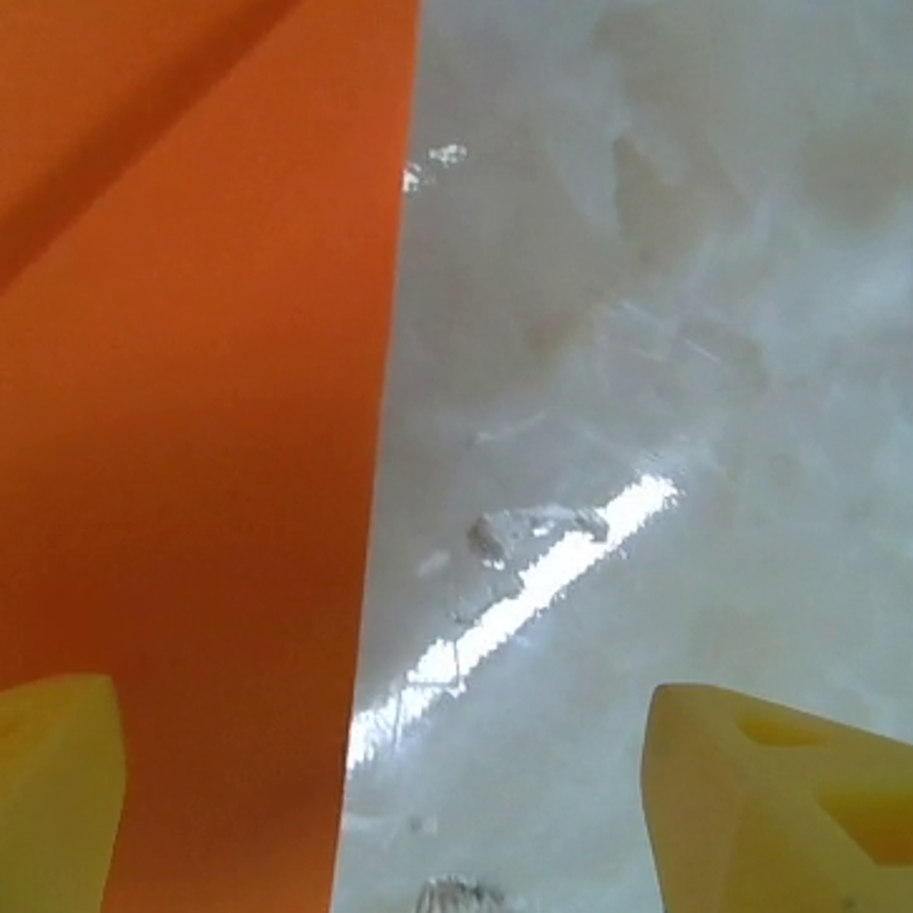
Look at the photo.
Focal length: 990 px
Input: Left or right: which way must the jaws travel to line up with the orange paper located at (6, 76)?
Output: Left.
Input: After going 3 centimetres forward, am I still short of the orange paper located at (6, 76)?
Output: Yes.
